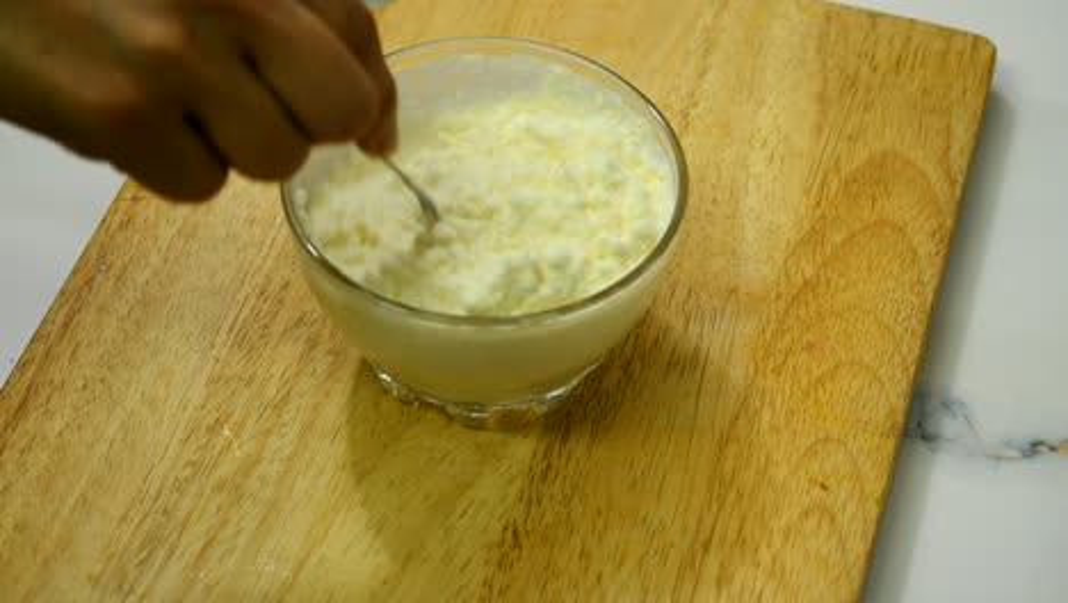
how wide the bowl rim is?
4.1 inches
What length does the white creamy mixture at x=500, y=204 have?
4.0 inches
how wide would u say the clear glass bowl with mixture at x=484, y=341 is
4.2 inches
